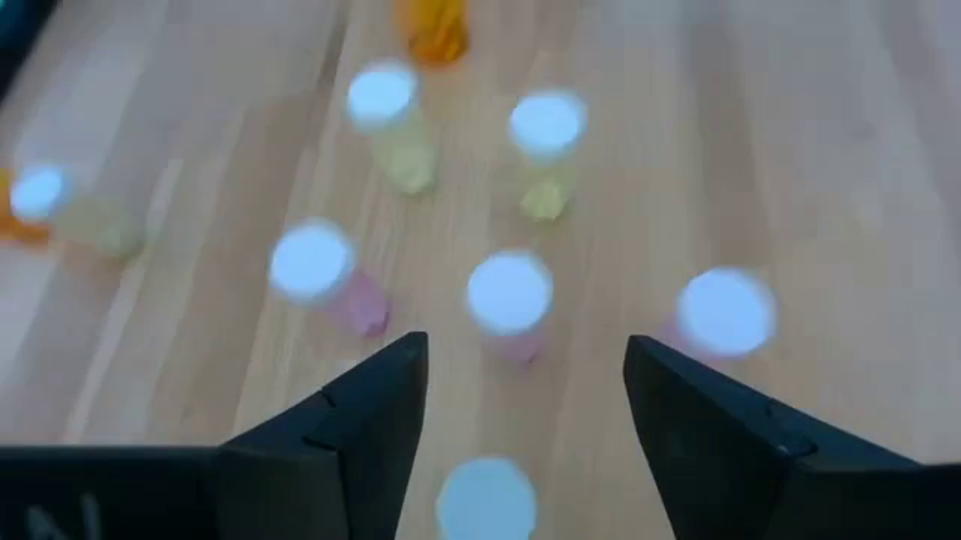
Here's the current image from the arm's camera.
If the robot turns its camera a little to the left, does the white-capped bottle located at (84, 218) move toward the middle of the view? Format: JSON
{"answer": "yes"}
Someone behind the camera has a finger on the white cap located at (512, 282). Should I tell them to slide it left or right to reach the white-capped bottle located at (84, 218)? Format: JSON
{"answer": "left"}
